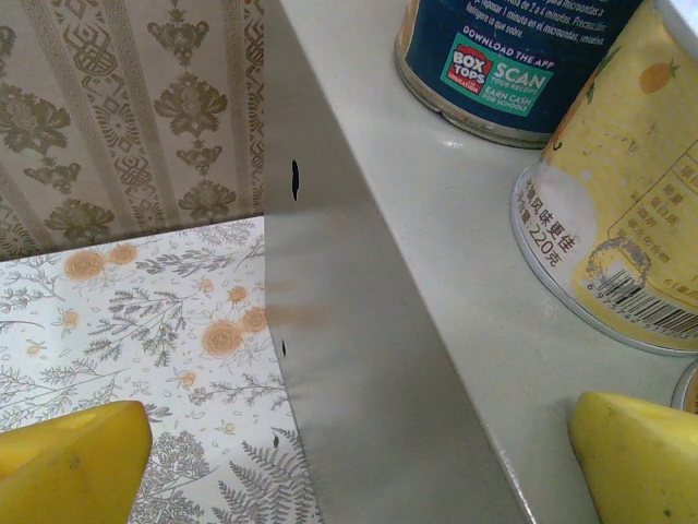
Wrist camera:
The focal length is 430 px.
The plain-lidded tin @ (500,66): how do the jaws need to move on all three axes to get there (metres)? 0.042 right, then 0.070 up, then 0.070 forward
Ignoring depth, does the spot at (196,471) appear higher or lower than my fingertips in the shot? lower
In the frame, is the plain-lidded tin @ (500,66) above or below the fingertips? above
